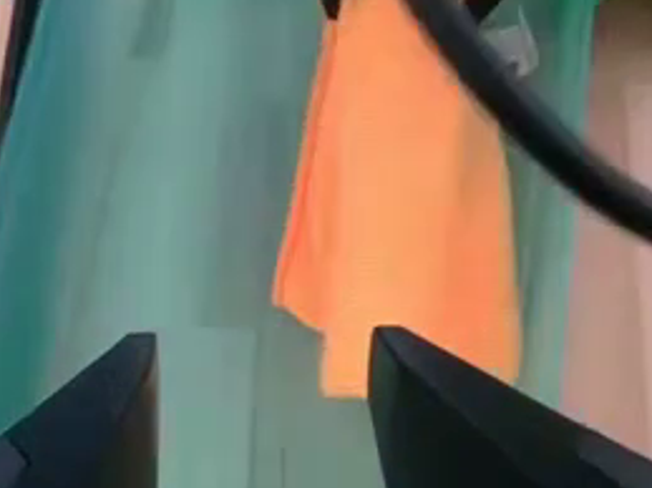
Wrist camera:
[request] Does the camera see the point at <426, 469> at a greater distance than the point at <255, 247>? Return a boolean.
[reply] false
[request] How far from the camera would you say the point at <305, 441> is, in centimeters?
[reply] 29.2 centimeters
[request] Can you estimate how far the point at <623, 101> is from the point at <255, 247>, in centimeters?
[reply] 14.1 centimeters
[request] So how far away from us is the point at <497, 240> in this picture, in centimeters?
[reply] 26.2 centimeters
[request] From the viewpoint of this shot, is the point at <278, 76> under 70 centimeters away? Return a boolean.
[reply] true
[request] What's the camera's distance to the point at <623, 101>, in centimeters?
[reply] 30.9 centimeters
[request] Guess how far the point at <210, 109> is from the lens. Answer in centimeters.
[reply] 33.2 centimeters
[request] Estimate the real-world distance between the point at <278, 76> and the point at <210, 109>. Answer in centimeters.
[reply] 3.1 centimeters
